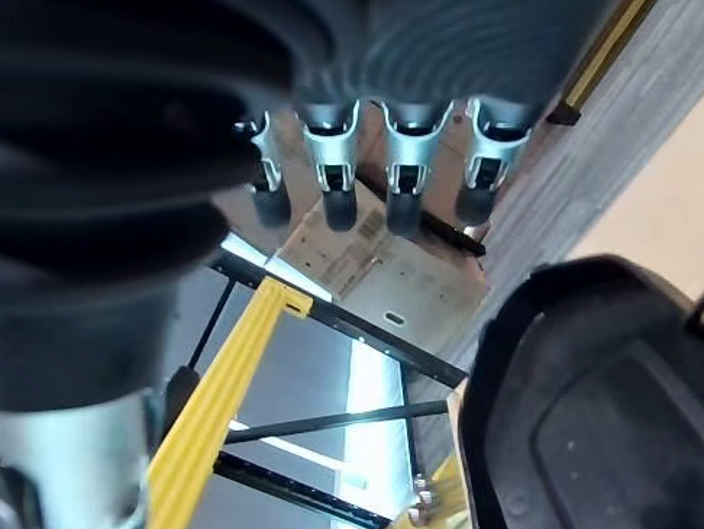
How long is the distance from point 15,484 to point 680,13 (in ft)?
6.024

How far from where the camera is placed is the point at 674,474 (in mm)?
162

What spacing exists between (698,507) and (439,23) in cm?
17.6

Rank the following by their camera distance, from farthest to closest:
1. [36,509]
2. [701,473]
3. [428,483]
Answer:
[428,483] → [701,473] → [36,509]

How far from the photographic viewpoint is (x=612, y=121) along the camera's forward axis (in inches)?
58.49

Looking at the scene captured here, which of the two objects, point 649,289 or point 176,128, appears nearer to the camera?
point 176,128

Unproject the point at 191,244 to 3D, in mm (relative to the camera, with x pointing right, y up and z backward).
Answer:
(-22, 3, -63)

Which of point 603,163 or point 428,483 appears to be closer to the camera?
point 428,483

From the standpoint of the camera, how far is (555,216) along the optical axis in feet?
5.003

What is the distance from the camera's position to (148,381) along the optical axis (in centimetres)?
6.9

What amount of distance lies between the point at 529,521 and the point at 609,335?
0.329ft

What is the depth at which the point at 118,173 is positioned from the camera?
0.052 meters

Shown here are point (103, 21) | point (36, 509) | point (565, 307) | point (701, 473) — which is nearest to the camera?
point (103, 21)

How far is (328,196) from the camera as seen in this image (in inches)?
6.99

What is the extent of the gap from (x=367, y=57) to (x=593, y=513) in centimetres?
20.6

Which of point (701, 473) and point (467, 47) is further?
point (701, 473)

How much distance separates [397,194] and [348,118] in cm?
6.3

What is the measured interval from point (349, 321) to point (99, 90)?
750 millimetres

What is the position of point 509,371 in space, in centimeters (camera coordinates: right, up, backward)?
(9.9, -6.7, -28.3)

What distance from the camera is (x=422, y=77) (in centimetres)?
8.1

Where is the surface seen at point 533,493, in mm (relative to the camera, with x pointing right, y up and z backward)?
(93, -116, -225)

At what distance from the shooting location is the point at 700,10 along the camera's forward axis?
1318 millimetres

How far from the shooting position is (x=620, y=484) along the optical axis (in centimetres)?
18.1
